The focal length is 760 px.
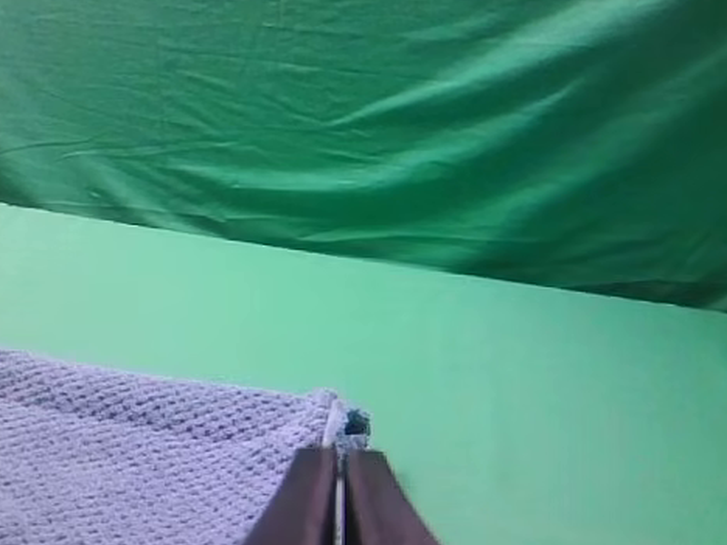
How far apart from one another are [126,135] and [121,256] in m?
0.171

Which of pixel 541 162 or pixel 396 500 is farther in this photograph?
pixel 541 162

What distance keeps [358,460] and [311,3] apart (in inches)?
26.87

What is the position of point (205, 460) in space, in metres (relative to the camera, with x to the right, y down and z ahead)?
(-0.082, 0.098, 0.396)

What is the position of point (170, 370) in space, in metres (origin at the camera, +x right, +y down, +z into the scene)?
(-0.136, 0.069, 0.534)

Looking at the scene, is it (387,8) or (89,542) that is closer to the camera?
(89,542)

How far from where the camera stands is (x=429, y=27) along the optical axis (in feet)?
2.323

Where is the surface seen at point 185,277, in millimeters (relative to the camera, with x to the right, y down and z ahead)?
(-162, 4, 691)

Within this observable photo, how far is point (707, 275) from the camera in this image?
2.362 feet

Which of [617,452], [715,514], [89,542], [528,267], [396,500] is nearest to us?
[396,500]

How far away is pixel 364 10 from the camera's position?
719 millimetres

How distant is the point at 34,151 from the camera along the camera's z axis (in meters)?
0.859

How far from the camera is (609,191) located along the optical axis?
71.4 cm

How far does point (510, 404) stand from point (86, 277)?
0.390 meters

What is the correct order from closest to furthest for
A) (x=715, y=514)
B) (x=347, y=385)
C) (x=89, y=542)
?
1. (x=89, y=542)
2. (x=715, y=514)
3. (x=347, y=385)

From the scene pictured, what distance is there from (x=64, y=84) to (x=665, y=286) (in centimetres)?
65.0

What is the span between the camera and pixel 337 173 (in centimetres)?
77.9

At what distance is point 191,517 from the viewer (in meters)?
0.347

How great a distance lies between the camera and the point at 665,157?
0.691 meters

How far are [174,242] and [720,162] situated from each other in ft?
1.679

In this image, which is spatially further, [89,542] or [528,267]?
[528,267]

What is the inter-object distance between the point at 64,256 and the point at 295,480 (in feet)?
2.209

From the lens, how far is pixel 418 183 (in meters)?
0.759
